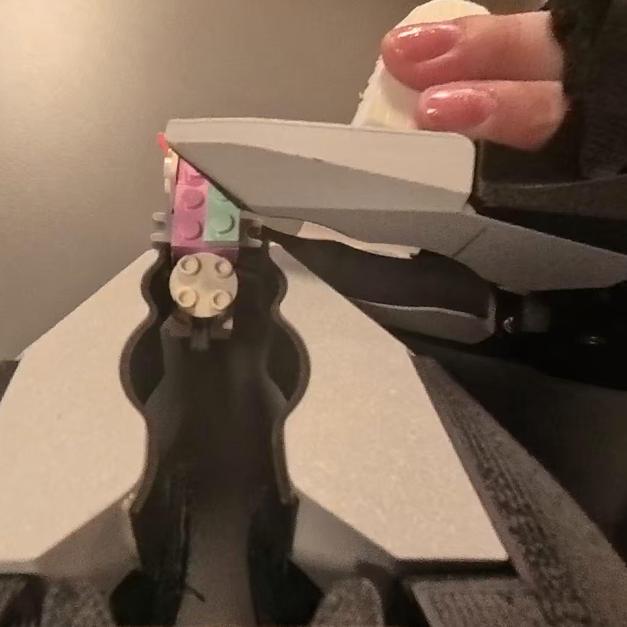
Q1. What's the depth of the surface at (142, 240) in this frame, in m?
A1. 0.162

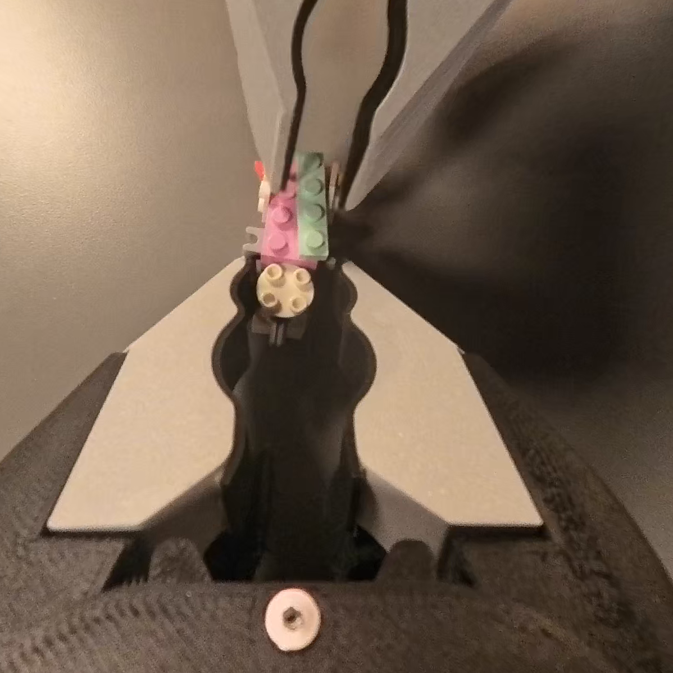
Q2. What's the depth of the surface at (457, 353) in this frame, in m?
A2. 0.098

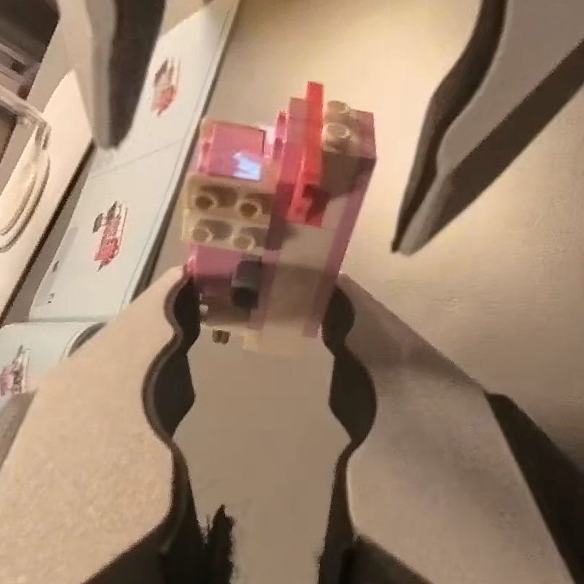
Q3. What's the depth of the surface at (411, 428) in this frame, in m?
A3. 0.087

